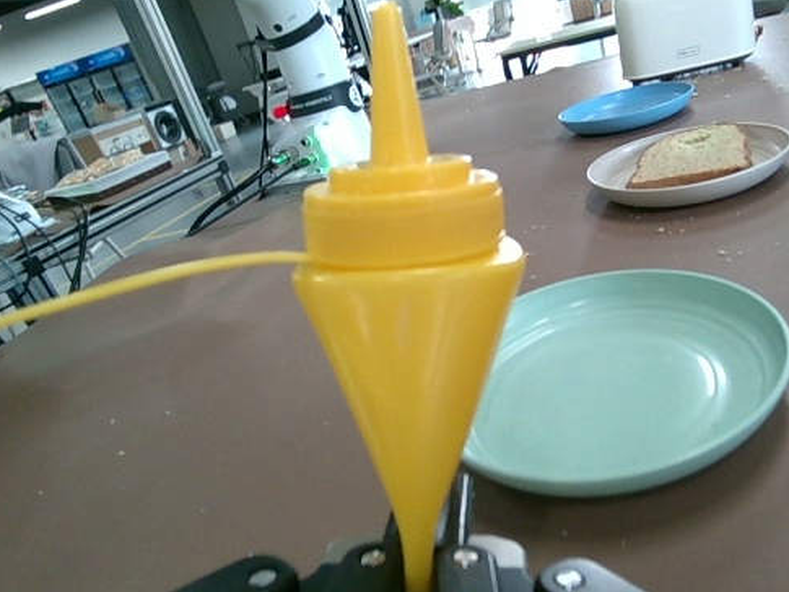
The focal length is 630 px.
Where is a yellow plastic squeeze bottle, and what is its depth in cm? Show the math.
Pixel: (405, 280)
Edge pixels: (331, 359), (510, 305)
Size in the image = √((510 − 331)² + (359 − 305)²) = 187 px
True size ≈ 3.5 cm
Depth = focal length × true size / size in the image = 630 × 3.5 / 187 = 11.8 cm
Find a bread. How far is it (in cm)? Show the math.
Pixel: (710, 152)
Edge pixels: (636, 168), (747, 144)
Size in the image = √((747 − 636)² + (168 − 144)²) = 114 px
True size ≈ 10.7 cm
Depth = focal length × true size / size in the image = 630 × 10.7 / 114 = 59.1 cm
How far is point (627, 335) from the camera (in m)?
0.393
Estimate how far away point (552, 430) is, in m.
0.332
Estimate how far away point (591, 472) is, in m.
0.292
